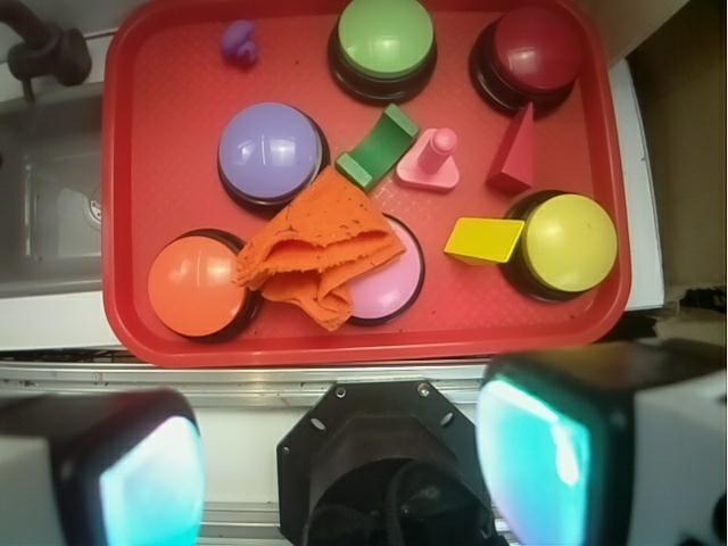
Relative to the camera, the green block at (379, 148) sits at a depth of 28 cm.
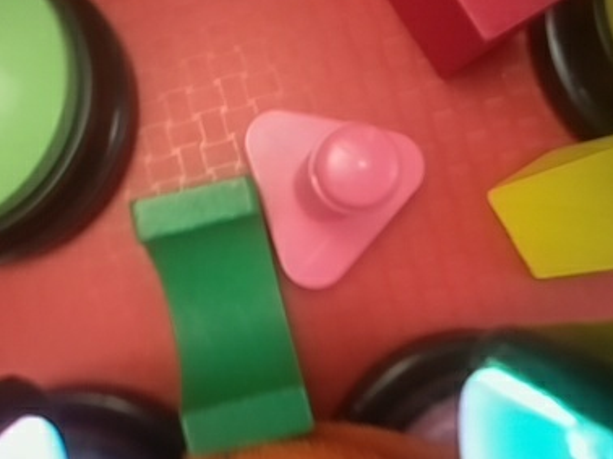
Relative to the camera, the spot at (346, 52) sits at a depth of 16 cm.
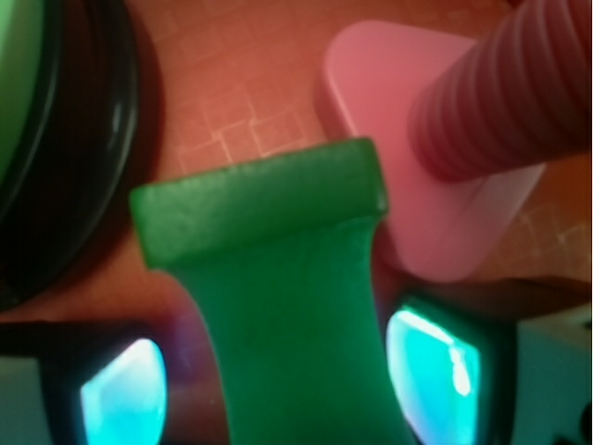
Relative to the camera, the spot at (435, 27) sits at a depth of 7 cm.
